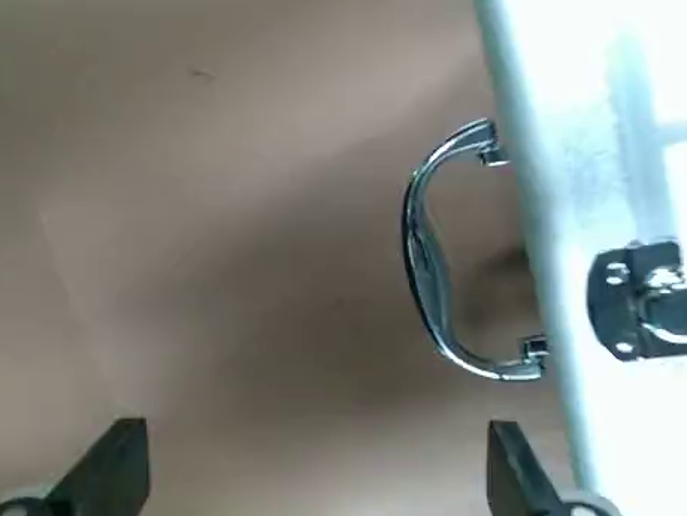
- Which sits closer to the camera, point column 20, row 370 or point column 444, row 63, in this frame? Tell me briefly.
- Point column 444, row 63 is nearer the lens.
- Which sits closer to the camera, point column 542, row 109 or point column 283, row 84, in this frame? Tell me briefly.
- Point column 542, row 109 is nearer the lens.
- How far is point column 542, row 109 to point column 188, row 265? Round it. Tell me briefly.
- It comes to 37 cm.
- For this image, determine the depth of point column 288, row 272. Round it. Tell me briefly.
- Approximately 46 cm.
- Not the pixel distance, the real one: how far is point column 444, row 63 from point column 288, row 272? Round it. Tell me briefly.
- About 20 cm apart.
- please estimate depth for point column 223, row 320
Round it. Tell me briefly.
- About 48 cm from the camera.
